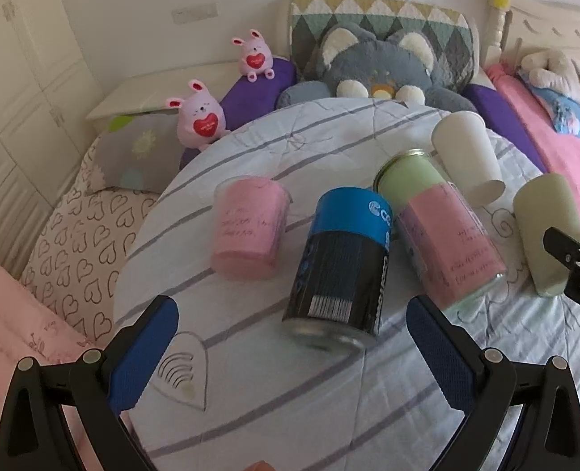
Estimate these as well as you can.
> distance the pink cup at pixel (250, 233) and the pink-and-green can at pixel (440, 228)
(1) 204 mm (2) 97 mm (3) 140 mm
3
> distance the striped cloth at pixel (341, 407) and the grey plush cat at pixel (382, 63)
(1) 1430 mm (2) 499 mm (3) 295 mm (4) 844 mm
4
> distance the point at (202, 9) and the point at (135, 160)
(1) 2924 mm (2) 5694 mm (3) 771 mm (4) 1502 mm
3
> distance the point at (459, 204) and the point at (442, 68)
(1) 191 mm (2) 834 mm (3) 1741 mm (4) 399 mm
2
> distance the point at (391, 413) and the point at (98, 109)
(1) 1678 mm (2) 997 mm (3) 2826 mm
1
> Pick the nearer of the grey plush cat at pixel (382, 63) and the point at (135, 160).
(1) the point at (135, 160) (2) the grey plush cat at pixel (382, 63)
2
